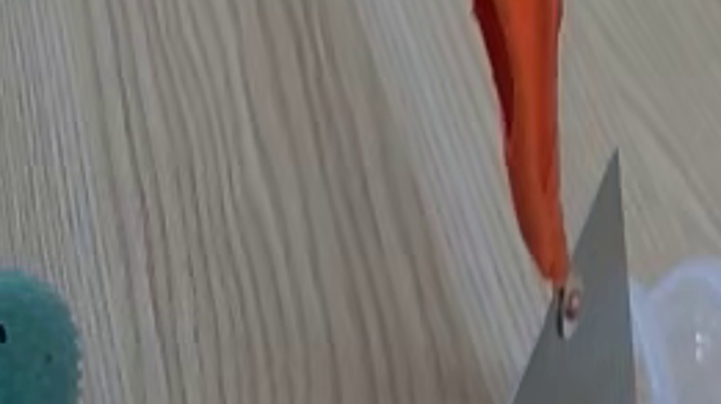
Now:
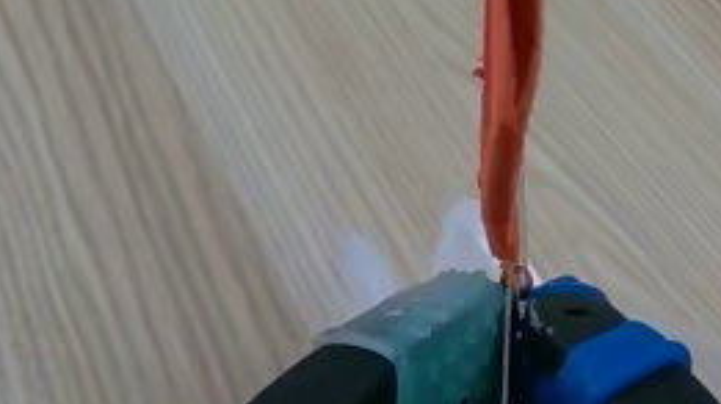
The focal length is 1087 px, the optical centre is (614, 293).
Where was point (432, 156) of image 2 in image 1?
[600, 183]
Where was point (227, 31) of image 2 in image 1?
[424, 9]
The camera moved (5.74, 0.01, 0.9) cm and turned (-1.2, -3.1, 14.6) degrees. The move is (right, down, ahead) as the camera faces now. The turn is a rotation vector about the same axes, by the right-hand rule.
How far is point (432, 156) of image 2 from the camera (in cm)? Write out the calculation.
Same point in image 1: (600, 183)
Lens distortion: small
Corrected for the turn = (600, 183) rotated by (1.2, 3.1, -14.6) degrees = (628, 160)
Disparity in x = 628 - 432 = 196 px
Pixels from centre = 628 - 614 = 14 px
Depth = (focal length * move right - pixels from centre * move ahead) / disparity = (1087 * 5.74 - 14 * 0.9) / 196 = (6239.38 - 12.6) / 196 = 6226.78 / 196 = 31.8 cm
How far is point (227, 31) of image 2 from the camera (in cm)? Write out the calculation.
Same point in image 1: (424, 9)
Lens distortion: small
Corrected for the turn = (424, 9) rotated by (1.2, 3.1, -14.6) degrees = (415, 37)
Disparity in x = 415 - 227 = 188 px
Pixels from centre = 415 - 614 = -199 px
Depth = (focal length * move right - pixels from centre * move ahead) / disparity = (1087 * 5.74 - (-199) * 0.9) / 188 = (6239.38 - (-179.1)) / 188 = 6418.48 / 188 = 34.1 cm
